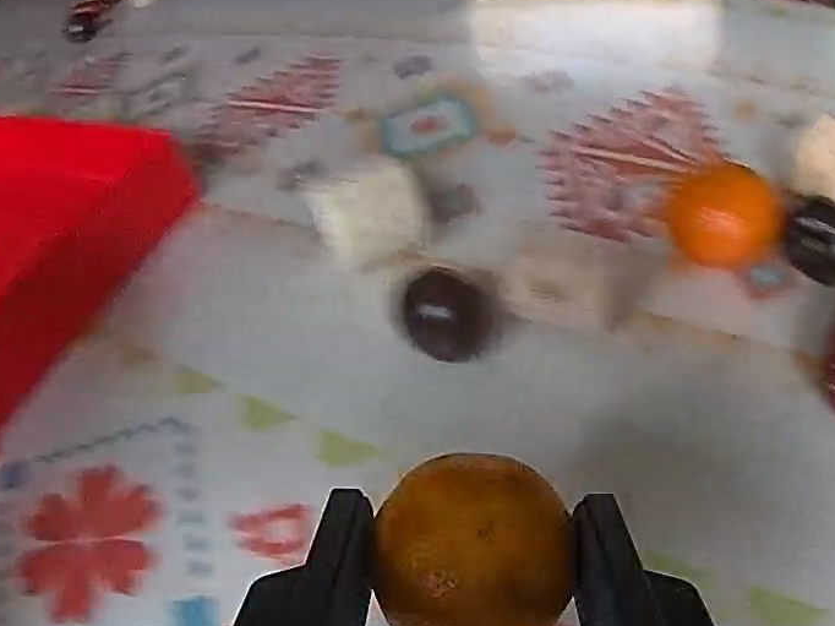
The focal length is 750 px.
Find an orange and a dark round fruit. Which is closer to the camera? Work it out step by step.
Orange: pixel (473, 535), depth ≈ 10.5 cm
Dark round fruit: pixel (446, 309), depth ≈ 20.5 cm
Depths: 10.5 < 20.5
Closer: orange
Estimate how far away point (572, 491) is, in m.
0.185
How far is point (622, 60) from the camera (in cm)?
32.4
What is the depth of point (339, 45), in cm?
38.5
